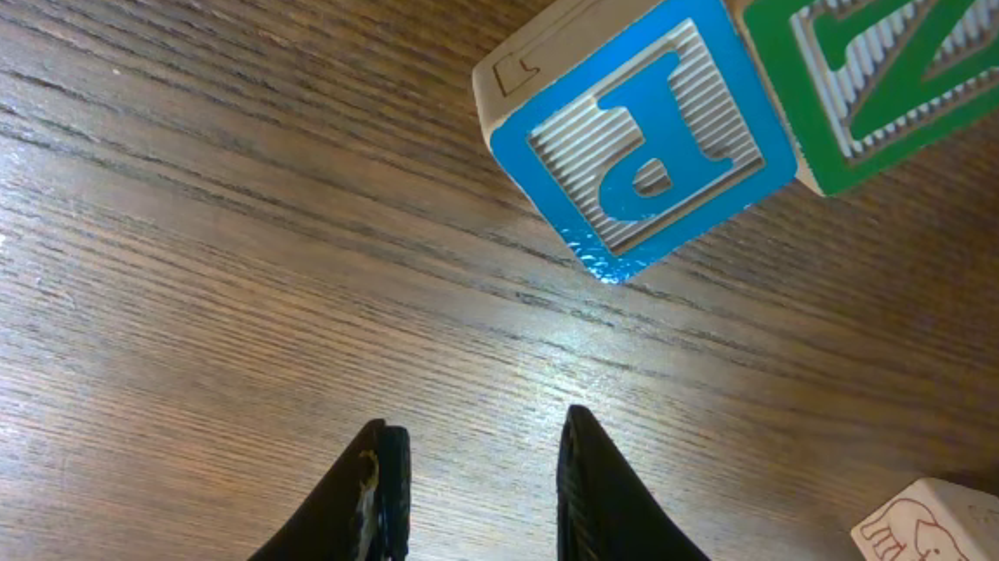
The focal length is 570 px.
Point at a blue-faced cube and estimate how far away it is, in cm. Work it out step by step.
Pixel: (633, 132)
Edge pixels: (515, 180), (742, 45)
Size in the image = √((742 − 515)² + (180 − 45)²) = 264 px
Actual size ≈ 3.0 cm
Distance = focal length × actual size / size in the image = 570 × 3.0 / 264 = 6.5 cm
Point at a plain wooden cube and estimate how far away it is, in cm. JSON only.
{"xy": [942, 523], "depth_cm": 14.6}
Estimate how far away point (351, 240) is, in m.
0.110
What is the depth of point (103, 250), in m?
0.109
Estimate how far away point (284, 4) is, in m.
0.087
